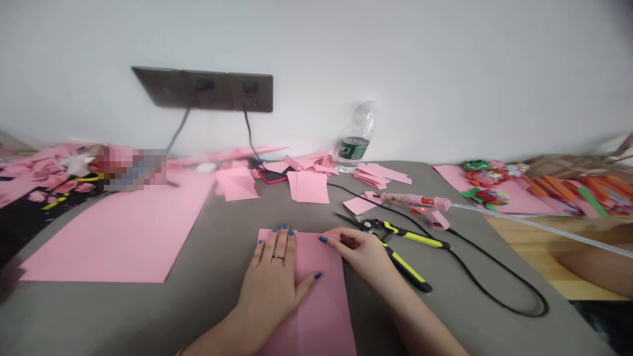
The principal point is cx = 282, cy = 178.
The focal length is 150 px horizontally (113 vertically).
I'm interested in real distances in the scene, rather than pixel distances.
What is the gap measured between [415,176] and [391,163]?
0.079 meters

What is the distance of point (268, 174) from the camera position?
0.406 metres

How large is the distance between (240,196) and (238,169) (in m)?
0.097

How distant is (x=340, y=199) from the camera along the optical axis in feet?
1.169

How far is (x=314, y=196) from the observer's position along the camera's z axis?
1.171ft

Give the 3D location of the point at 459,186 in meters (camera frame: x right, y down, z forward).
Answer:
(0.475, 0.029, 0.415)

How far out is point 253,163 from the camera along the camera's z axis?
44.7cm

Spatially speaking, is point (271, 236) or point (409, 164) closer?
point (271, 236)

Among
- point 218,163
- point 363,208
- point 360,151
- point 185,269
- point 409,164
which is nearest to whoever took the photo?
point 185,269

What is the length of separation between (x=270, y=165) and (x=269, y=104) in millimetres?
197

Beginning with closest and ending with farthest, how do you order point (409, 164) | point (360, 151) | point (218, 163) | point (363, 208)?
1. point (363, 208)
2. point (360, 151)
3. point (218, 163)
4. point (409, 164)

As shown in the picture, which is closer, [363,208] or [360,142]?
[363,208]

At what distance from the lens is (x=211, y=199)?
1.126 feet

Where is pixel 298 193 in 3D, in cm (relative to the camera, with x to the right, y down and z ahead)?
(3.6, 4.5, 36.3)

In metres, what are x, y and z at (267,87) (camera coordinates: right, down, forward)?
(-0.031, -0.237, 0.302)

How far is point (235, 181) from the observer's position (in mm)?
344

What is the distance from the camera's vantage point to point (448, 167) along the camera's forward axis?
479mm

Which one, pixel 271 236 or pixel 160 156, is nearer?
pixel 271 236

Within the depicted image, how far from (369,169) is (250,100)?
0.378 m

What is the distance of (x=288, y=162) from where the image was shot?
446mm

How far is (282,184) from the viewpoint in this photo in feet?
1.251

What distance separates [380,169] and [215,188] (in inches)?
17.68

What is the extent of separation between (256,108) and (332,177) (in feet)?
0.933
